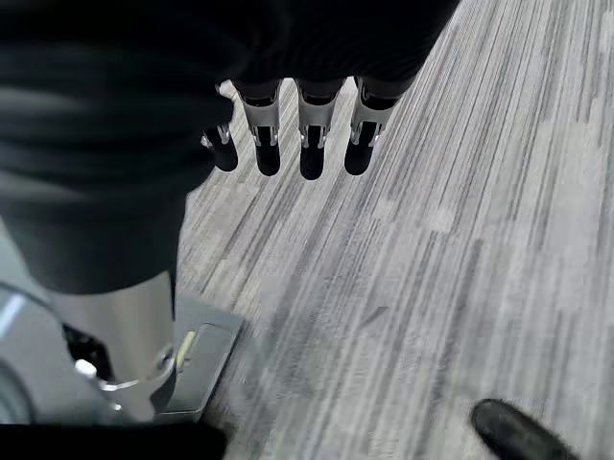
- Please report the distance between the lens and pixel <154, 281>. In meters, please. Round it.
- Its depth is about 0.06 m.
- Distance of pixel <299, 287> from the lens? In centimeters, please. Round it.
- About 58 cm from the camera.
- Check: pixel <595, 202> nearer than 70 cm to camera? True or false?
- true
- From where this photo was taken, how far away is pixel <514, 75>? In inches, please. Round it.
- I'd say 23 in.
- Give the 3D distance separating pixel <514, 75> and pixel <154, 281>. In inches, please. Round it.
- About 31 in, straight-line.
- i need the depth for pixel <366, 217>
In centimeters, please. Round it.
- 59 cm, roughly.
